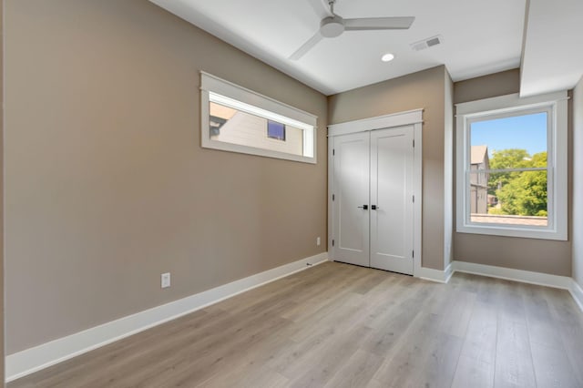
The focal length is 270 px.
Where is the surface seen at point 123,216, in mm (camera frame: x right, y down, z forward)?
(-1394, 185, 2201)

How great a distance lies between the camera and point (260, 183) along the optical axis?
341 centimetres

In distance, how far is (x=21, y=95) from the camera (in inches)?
69.0

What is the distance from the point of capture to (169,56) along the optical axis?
2.52 meters

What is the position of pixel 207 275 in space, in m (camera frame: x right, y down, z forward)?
(-0.89, 0.86, 2.80)

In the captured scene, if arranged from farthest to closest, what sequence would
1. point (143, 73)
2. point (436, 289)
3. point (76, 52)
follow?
point (436, 289), point (143, 73), point (76, 52)

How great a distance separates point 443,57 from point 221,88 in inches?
109

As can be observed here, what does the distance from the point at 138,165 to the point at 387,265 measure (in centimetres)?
352

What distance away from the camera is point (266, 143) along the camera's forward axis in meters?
3.68

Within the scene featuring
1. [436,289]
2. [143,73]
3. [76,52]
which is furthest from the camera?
[436,289]

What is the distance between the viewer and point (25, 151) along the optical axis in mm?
1771

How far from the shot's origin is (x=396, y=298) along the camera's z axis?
9.86 feet

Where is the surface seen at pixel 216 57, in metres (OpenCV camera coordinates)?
(-0.83, -1.50, 2.92)

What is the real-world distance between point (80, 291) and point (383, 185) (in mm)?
3739

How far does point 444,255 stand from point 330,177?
2.08 m

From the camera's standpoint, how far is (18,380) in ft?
5.55

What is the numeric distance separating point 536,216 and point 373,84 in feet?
9.50

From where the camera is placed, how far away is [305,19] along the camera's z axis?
2.61 meters

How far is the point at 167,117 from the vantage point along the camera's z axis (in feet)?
8.18

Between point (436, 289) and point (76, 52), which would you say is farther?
point (436, 289)

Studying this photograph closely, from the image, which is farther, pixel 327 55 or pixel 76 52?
pixel 327 55

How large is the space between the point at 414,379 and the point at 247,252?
2088mm

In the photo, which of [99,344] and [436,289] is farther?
[436,289]
